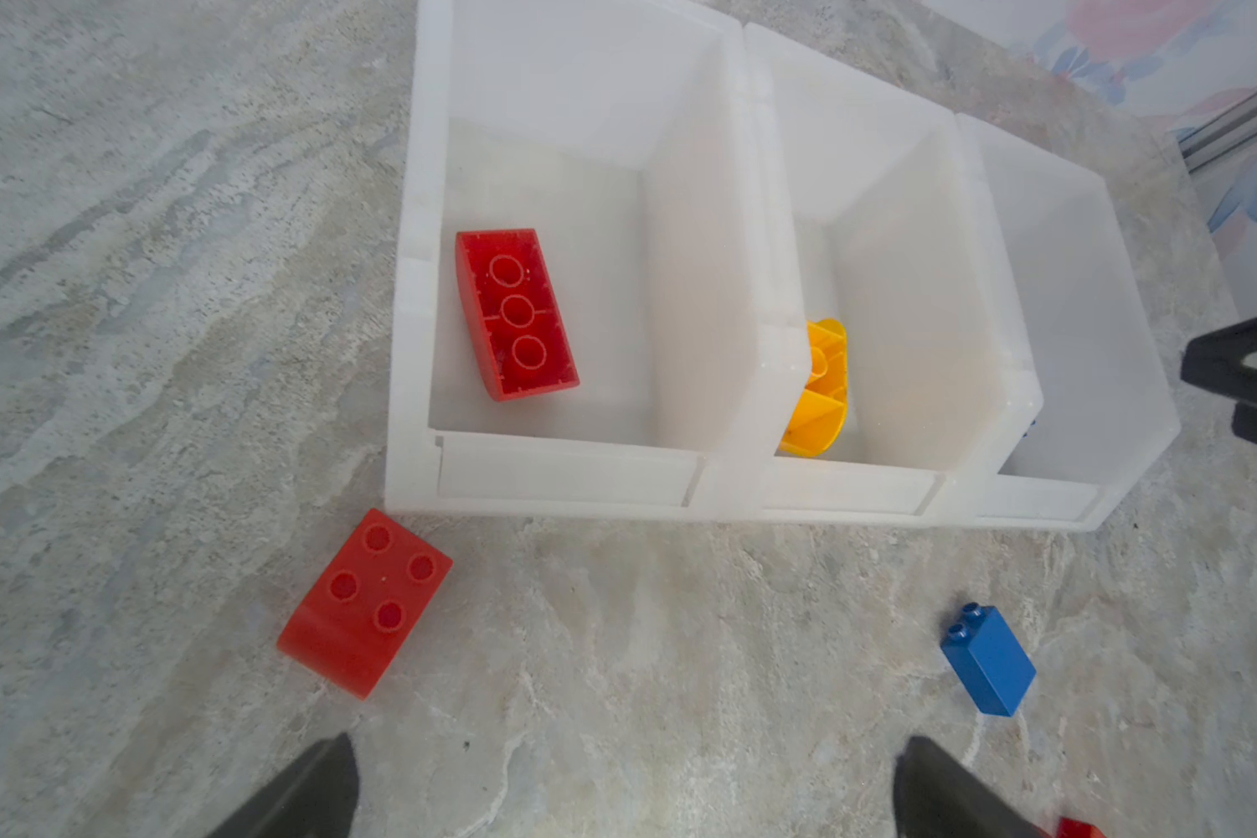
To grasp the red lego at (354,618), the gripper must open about 3 centimeters.
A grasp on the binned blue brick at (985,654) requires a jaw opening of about 4 centimeters.
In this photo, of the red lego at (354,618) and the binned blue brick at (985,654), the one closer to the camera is the red lego.
